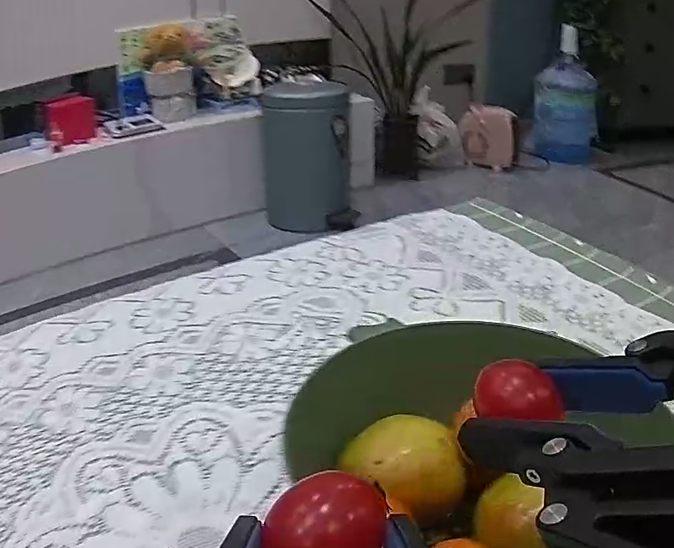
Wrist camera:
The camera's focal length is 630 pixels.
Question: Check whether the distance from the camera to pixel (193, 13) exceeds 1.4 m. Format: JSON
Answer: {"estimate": true}

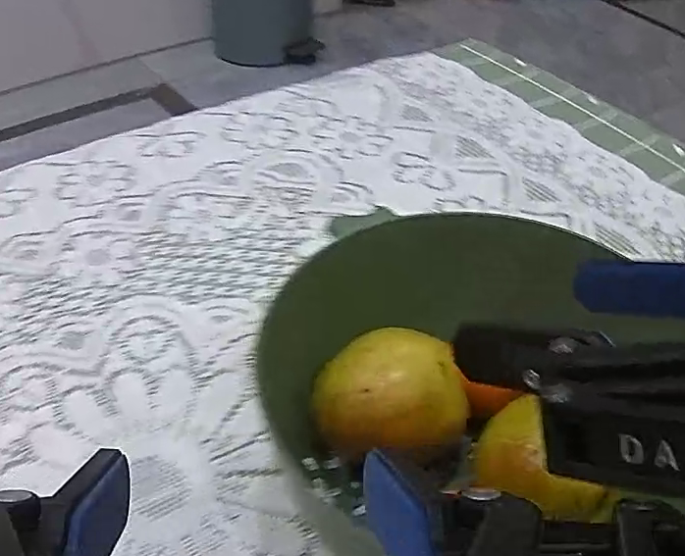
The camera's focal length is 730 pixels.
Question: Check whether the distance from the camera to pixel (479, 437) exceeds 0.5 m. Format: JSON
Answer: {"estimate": false}

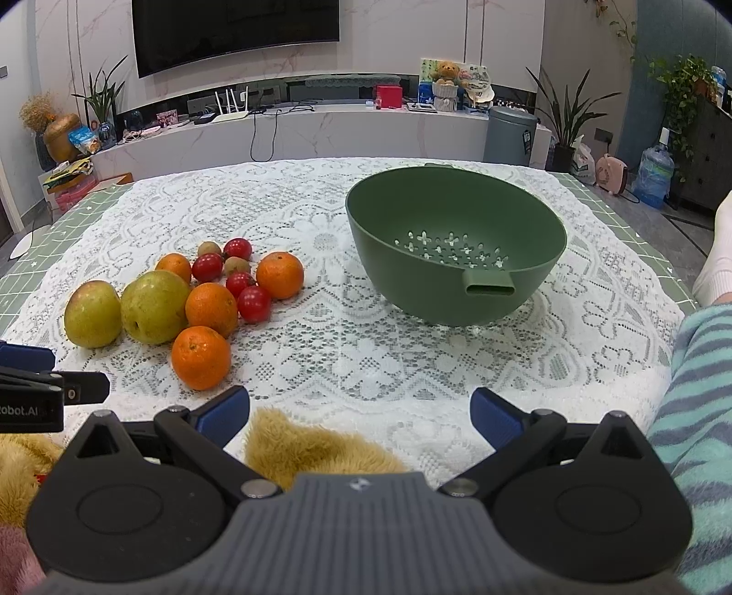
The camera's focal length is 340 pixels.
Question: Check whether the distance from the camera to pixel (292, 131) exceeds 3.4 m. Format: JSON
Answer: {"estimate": false}

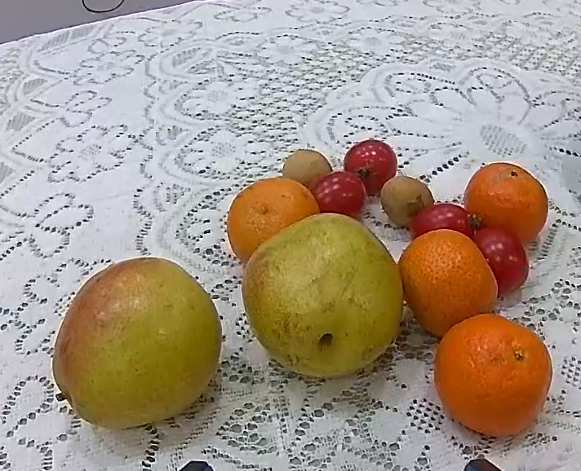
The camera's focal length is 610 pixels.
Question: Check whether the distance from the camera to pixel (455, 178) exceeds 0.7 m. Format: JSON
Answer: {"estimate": false}

